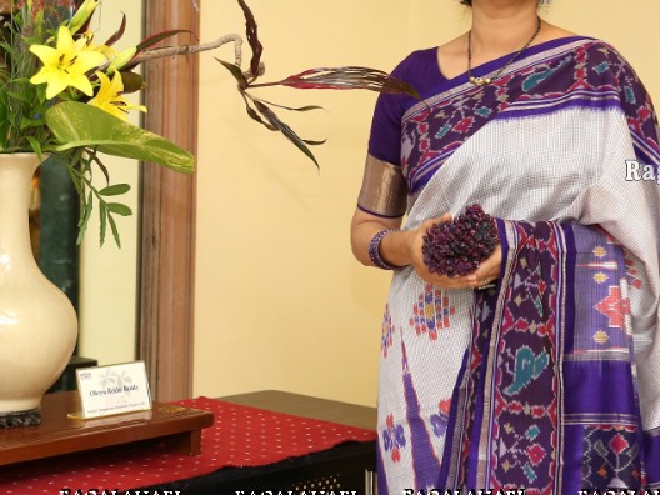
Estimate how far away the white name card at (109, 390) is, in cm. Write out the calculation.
Opposite edges: (78, 396), (149, 385)
Physical span ≈ 9.1 cm
Span in pixels = √((149 - 78)² + (396 - 385)²) = 72 px
Focal length ≈ 1490 px
Depth = focal length · physical span / span in pixels = 1490 · 9.1 / 72 = 188.3 cm
